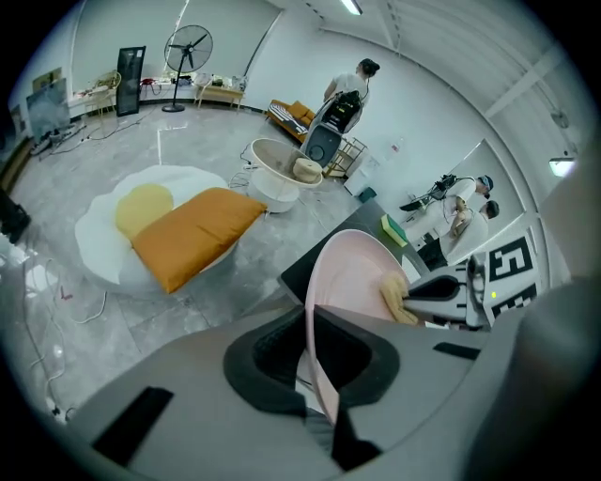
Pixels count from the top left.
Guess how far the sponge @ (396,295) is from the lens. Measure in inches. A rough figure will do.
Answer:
7 in from the camera.
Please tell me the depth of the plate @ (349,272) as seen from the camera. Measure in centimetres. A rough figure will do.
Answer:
About 16 cm.
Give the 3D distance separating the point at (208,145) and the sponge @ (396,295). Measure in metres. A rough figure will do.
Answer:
Somewhere around 1.96 m.
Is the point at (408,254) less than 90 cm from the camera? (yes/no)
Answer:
yes
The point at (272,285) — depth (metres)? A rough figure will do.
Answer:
0.87 m from the camera.
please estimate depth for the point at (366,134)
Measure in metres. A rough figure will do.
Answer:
2.17 m, roughly.
